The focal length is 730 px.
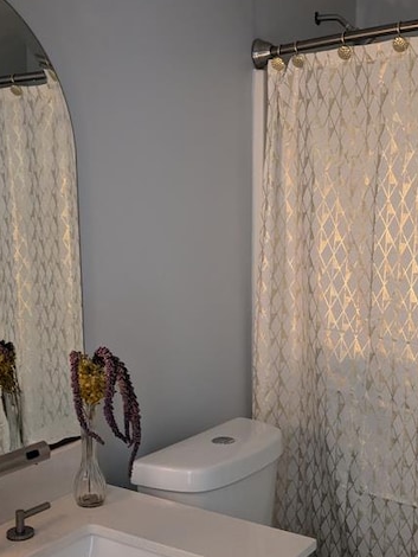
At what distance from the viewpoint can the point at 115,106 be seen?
1705mm

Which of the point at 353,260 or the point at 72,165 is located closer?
the point at 72,165

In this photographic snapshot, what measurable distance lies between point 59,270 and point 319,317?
85 centimetres

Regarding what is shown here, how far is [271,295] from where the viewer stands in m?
2.16

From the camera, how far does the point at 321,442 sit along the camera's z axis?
214 cm

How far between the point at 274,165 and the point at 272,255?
0.85ft

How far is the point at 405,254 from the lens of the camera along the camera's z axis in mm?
1950

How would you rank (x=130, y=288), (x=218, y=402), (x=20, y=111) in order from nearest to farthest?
(x=20, y=111)
(x=130, y=288)
(x=218, y=402)

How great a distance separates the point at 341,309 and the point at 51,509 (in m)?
0.99

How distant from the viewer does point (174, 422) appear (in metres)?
1.92

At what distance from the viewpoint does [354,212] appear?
2028 mm

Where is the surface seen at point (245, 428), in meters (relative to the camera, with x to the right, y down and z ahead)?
(0.10, 0.40, 1.89)

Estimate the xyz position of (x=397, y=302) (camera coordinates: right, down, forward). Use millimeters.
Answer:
(517, 67, 1968)

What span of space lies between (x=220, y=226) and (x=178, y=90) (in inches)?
15.6

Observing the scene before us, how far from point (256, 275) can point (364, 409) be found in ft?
1.68

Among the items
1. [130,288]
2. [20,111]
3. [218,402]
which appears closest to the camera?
[20,111]

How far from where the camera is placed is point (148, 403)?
183cm

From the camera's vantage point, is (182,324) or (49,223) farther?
(182,324)

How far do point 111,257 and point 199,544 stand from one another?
699 millimetres

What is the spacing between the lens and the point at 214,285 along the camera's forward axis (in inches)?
81.9

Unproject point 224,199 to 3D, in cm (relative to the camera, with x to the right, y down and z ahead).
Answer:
(5, -22, 211)

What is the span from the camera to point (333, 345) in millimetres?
2083

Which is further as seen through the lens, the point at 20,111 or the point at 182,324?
the point at 182,324
